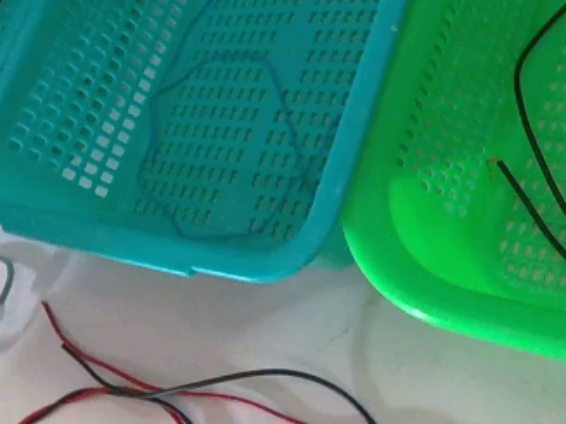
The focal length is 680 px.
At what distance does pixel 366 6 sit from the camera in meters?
0.449

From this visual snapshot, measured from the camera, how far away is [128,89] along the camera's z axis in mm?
492

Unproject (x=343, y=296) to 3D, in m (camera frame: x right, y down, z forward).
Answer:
(0.034, 0.048, 0.380)

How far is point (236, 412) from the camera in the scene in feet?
1.252

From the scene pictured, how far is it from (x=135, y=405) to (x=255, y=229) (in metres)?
0.132

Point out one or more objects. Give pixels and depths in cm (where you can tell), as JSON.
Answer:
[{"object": "blue-grey cable", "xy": [236, 57]}, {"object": "green basket", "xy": [513, 319], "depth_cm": 23.9}, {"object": "black cable", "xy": [518, 77]}]

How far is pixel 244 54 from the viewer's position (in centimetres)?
48.5

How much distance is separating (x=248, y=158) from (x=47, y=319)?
0.608 feet

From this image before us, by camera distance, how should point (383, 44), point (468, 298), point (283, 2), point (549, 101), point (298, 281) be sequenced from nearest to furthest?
1. point (468, 298)
2. point (383, 44)
3. point (549, 101)
4. point (298, 281)
5. point (283, 2)

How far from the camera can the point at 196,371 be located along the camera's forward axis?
1.329 ft

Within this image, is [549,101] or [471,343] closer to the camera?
[471,343]

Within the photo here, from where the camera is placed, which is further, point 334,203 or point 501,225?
point 501,225

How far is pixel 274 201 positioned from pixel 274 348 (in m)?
0.092

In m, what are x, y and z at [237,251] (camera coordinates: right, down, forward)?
(-0.019, 0.017, 0.293)

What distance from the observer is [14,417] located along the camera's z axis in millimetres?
457

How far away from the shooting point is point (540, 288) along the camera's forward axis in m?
0.329

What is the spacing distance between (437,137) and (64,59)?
0.858ft

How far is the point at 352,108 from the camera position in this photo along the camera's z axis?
0.293 meters
